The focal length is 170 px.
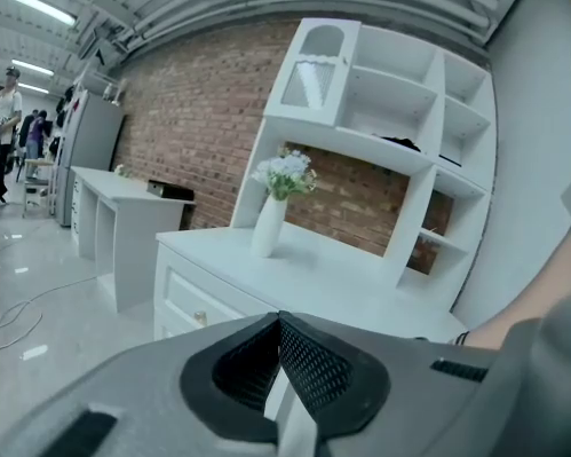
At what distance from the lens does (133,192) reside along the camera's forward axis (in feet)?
2.472

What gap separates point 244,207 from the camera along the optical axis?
0.745 m

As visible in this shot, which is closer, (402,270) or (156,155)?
(402,270)

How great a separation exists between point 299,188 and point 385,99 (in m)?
0.694

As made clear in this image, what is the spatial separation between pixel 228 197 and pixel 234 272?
783 millimetres

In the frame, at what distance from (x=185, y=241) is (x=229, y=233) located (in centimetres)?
21.6

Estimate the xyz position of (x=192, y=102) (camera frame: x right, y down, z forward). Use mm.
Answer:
(-714, -1002, 1067)

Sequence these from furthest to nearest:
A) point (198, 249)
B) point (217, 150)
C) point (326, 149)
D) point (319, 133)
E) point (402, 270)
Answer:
point (217, 150) → point (326, 149) → point (319, 133) → point (402, 270) → point (198, 249)

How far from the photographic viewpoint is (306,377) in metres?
0.074

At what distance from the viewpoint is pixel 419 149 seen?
54.7cm

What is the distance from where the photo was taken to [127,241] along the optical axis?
2.278ft

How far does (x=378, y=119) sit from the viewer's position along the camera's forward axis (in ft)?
2.431

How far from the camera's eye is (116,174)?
1094 millimetres

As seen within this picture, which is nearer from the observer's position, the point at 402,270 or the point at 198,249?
the point at 198,249

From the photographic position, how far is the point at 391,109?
2.302ft

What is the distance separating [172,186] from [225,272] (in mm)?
905

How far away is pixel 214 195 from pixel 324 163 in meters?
0.706

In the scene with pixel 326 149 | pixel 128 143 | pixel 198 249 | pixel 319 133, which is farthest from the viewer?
pixel 128 143

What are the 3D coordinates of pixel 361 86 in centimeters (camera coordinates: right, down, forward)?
(36.0, -64.8, 63.5)

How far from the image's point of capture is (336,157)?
2.828ft

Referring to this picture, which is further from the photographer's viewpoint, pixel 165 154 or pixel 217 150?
pixel 165 154

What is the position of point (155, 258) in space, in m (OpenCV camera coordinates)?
(-0.813, 0.191, 0.904)

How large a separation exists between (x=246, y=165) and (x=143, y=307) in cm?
111.5
